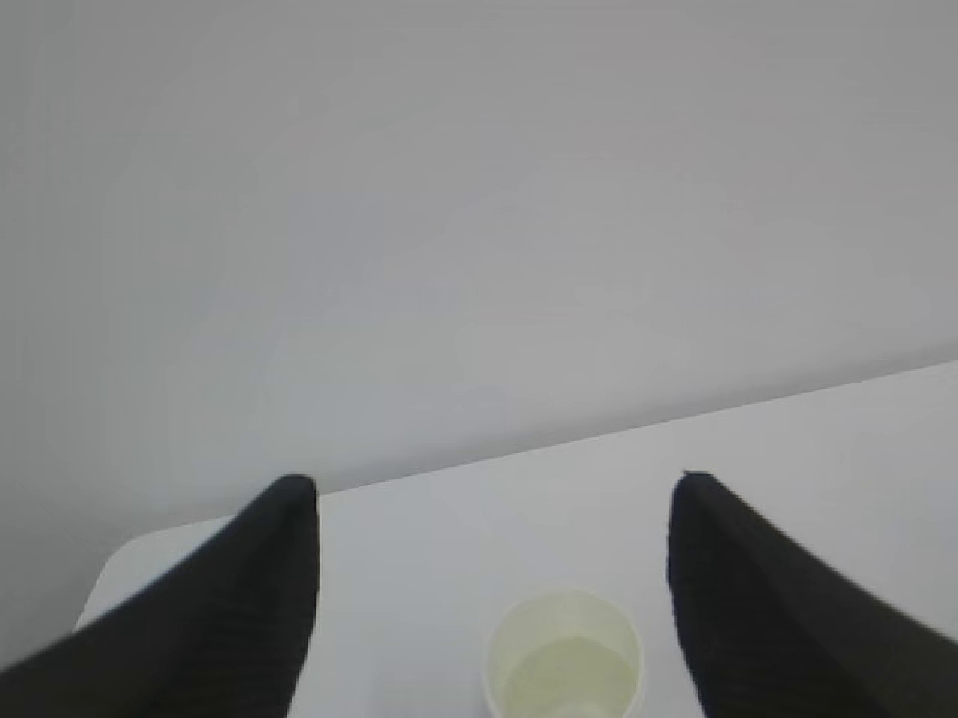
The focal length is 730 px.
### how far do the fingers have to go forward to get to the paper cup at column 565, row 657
about 6.5 in

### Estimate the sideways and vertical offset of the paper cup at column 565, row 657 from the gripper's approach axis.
right: 1.4 in / down: 7.3 in

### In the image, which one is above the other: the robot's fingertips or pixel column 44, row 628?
the robot's fingertips

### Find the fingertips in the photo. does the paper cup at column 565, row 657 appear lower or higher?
lower

